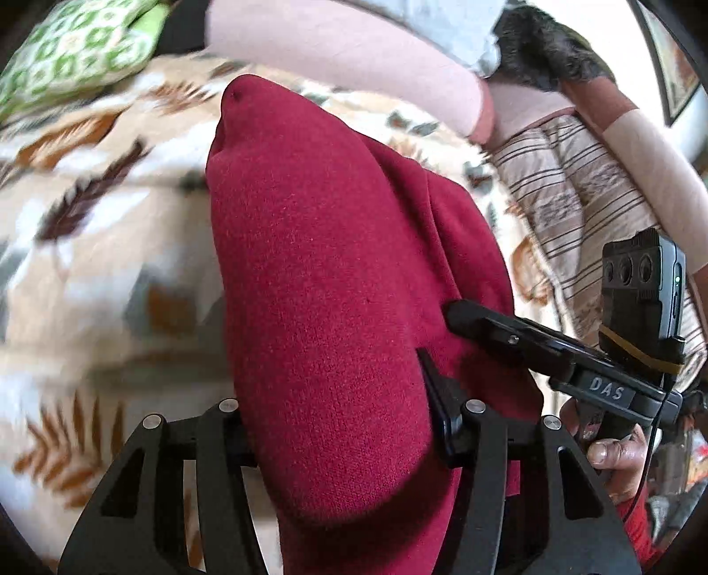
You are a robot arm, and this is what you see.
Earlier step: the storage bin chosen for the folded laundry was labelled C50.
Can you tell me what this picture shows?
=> Black grippers hold up a dark red piece of fabric above a cream surface with a leaf pattern, with a pink sofa-like seat, cushions and a second hand-held gripper in the background.
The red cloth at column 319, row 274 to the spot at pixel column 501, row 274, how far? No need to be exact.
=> 13 centimetres
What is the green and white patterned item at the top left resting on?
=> It is resting on the cream fabric with the leaf print.
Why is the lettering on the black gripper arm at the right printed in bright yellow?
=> The lettering on that arm is pale white or grey, not yellow.
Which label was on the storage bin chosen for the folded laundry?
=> C50
